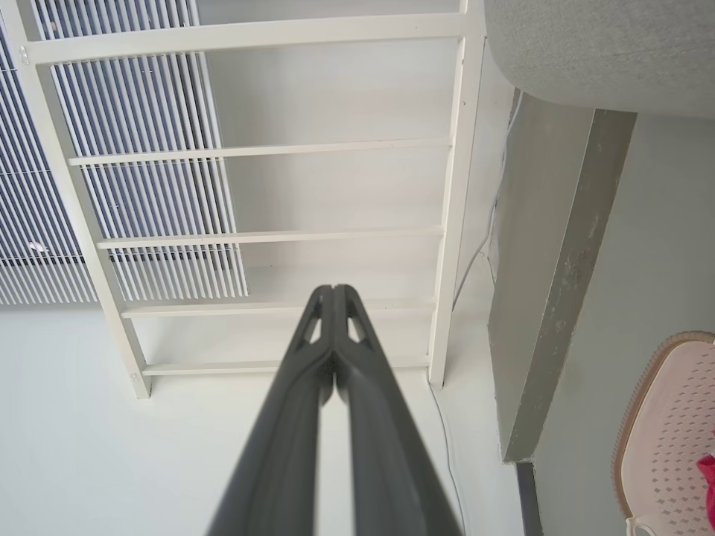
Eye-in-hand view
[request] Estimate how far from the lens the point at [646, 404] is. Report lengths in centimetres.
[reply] Approx. 44.4 cm.
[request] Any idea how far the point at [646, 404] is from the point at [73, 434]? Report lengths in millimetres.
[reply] Approx. 1277 mm.
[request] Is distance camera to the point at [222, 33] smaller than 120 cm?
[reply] Yes.
